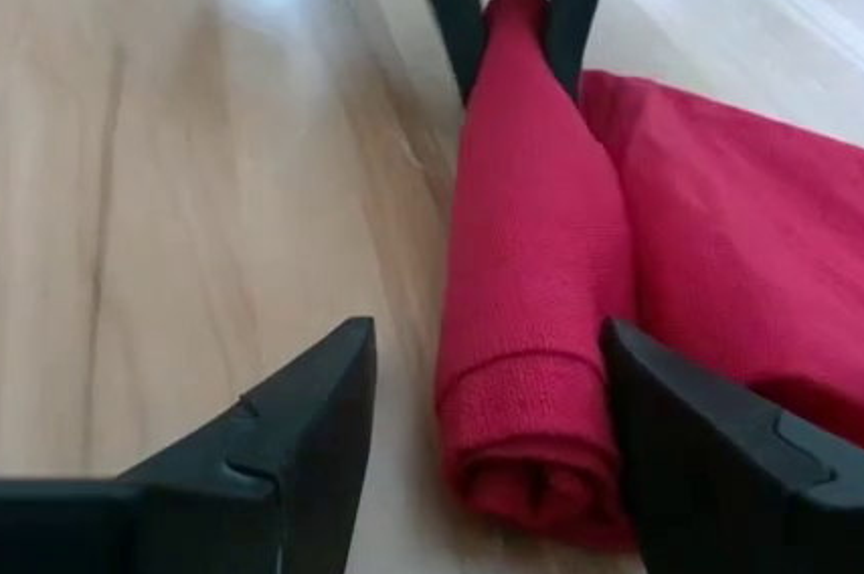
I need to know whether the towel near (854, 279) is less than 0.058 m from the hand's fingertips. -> No
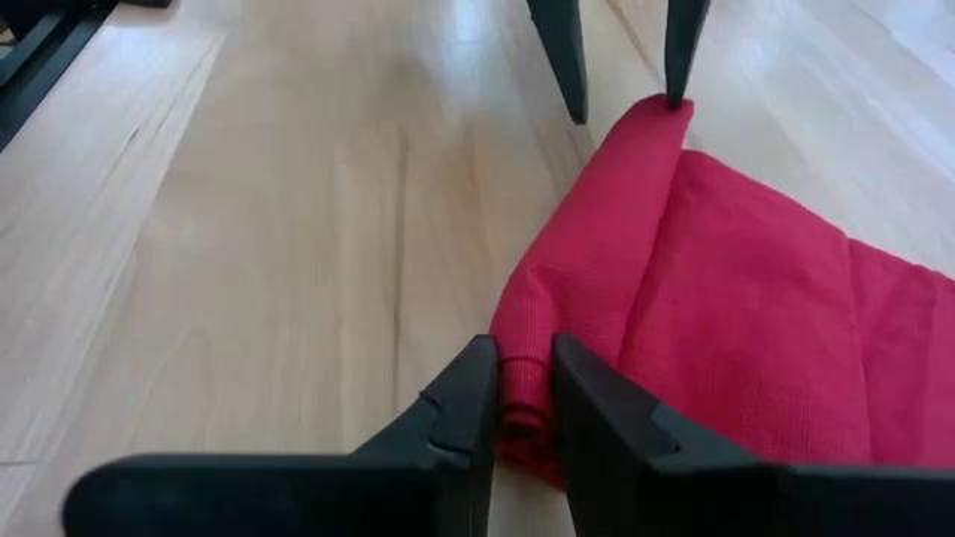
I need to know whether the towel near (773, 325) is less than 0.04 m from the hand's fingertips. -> No
